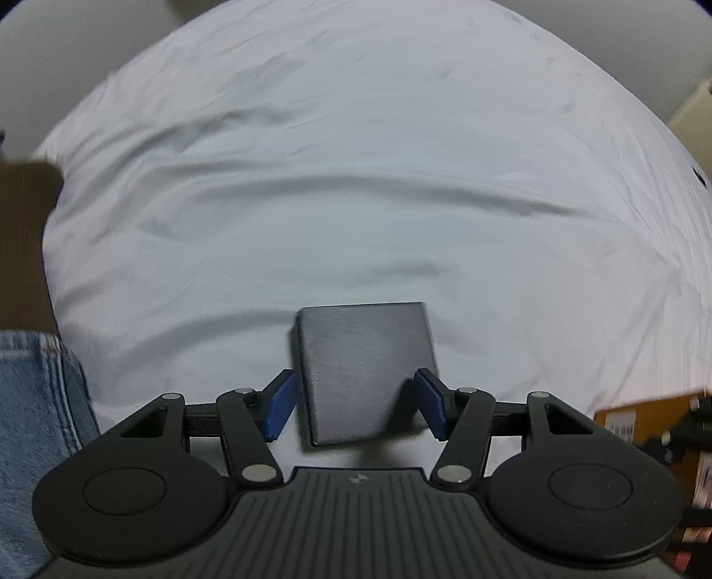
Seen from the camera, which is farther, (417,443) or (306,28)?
(306,28)

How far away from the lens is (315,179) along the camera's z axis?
0.204m

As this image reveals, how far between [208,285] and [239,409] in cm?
11.0

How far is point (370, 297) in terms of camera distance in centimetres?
18.8

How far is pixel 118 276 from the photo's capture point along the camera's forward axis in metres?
0.159

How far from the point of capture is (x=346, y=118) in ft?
0.749

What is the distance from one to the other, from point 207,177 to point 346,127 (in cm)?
10.8

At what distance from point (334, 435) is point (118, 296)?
144mm

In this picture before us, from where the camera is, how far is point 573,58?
0.502 metres

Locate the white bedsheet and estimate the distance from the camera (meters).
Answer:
(356, 201), 0.205 meters

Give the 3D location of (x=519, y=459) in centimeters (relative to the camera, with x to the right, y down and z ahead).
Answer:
(3.2, 3.1, 5.6)

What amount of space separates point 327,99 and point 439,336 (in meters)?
0.199

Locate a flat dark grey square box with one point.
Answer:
[365, 370]

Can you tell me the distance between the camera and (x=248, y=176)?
19.6cm

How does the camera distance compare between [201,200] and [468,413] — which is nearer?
[468,413]

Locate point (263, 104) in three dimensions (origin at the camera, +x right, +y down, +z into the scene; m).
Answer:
(-0.072, -0.149, 0.212)

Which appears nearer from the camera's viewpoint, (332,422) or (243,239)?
(332,422)

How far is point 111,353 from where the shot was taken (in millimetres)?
145

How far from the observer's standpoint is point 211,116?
0.650ft
